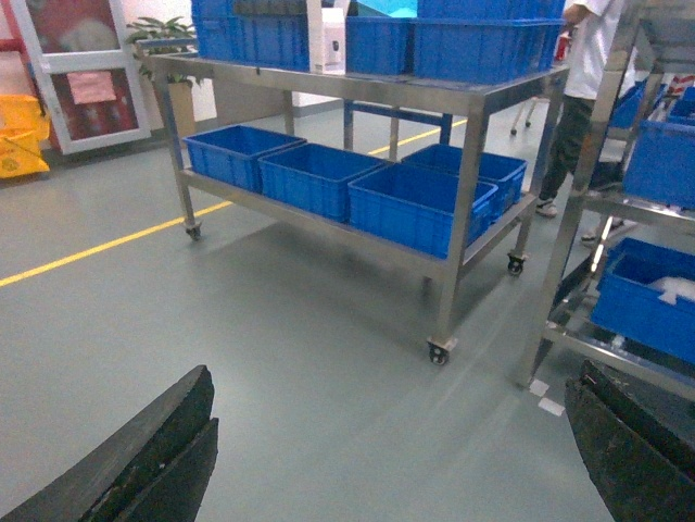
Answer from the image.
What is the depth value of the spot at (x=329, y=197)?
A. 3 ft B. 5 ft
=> B. 5 ft
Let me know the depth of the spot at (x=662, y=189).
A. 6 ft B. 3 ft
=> B. 3 ft
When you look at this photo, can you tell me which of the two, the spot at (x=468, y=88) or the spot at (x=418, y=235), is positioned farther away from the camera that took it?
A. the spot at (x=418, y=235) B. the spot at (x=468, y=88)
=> A. the spot at (x=418, y=235)
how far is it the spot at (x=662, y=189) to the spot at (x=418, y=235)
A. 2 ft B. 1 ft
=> A. 2 ft
